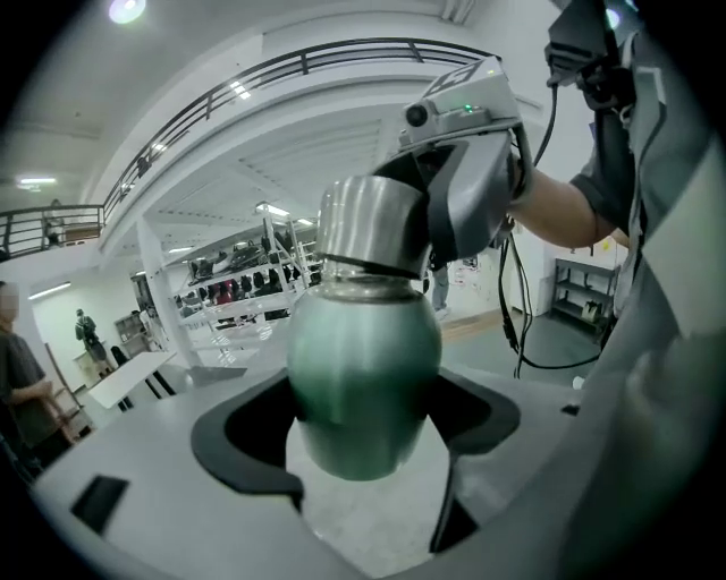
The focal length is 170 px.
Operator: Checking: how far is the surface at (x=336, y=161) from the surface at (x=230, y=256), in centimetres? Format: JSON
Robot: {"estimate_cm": 225.0}
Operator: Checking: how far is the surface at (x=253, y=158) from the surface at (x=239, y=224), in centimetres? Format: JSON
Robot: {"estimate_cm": 324.0}
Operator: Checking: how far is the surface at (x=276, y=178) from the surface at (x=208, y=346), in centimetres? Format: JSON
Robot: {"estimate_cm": 289.1}
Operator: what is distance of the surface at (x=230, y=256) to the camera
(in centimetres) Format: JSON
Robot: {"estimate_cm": 160.9}
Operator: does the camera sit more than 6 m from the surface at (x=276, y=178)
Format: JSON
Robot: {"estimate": false}
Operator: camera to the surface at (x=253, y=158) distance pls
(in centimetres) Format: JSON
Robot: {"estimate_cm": 174.0}
